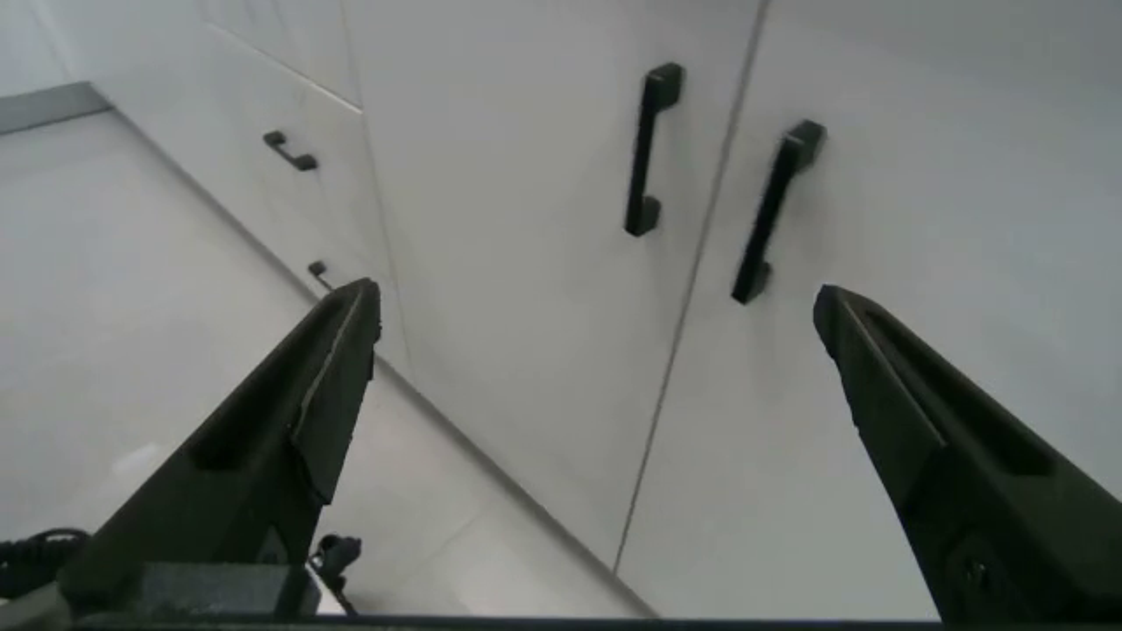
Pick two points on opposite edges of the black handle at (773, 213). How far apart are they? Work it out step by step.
Physical span ≈ 10.2 cm
Edge pixels: (738, 301), (810, 122)
Span in the image = √((810 − 738)² + (301 − 122)²) = 193 px
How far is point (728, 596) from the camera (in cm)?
53.0
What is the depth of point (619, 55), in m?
0.324
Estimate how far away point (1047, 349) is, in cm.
24.8
